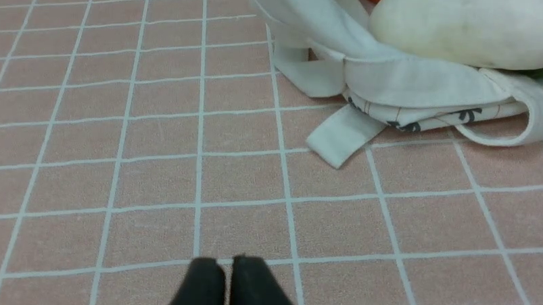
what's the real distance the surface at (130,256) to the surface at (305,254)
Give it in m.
0.084 m

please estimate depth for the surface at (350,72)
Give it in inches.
12.4 in

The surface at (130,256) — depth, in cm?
29.2 cm

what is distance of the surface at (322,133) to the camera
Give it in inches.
13.5 in

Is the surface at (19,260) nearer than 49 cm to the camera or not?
yes

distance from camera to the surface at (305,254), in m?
0.294 m

